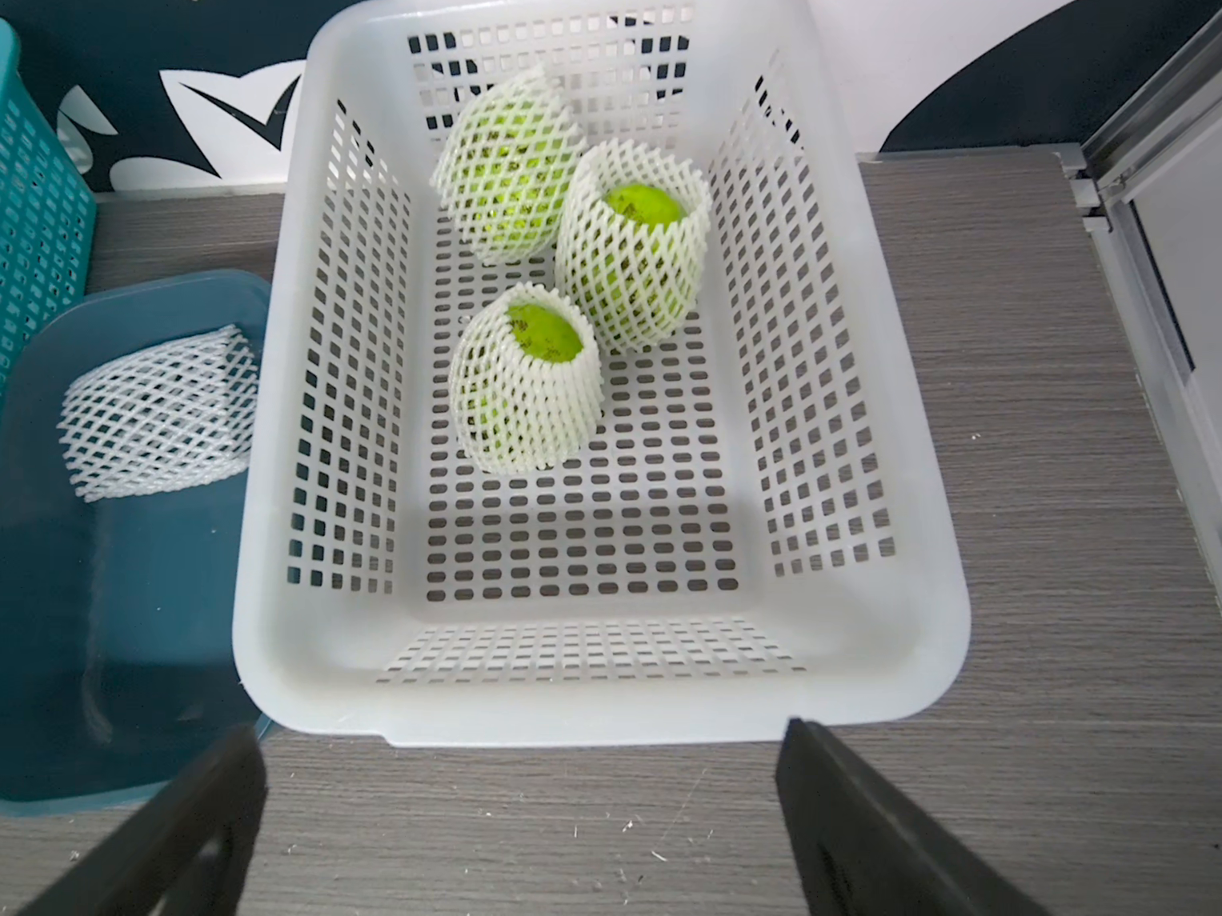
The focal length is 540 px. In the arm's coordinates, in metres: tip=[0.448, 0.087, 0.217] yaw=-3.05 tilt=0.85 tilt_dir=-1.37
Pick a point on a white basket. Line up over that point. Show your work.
White basket: pixel (708, 584)
Spot straight below the gripper: (571, 711)
Gap right in the image: about 0.067 m
Gap up in the image: about 0.052 m
Image right, in the arm's axes = (cos(yaw), sin(yaw)) = (cos(-3.05), sin(-3.05)) = (-0.996, -0.091)
Image up, in the arm's axes = (-sin(yaw), cos(yaw)) = (0.091, -0.996)
Move = gap right * image right + gap up * image up = 0.067 * (-0.996, -0.091) + 0.052 * (0.091, -0.996) = (-0.062, -0.058) m
Target = tip + move = (0.448, 0.087) + (-0.062, -0.058) = (0.386, 0.029) m
Length of the move = sqrt((-0.062)^2 + (-0.058)^2) = 0.085 m
Already lined up (within 0.02 m)? 0.085 >= 0.02, so no
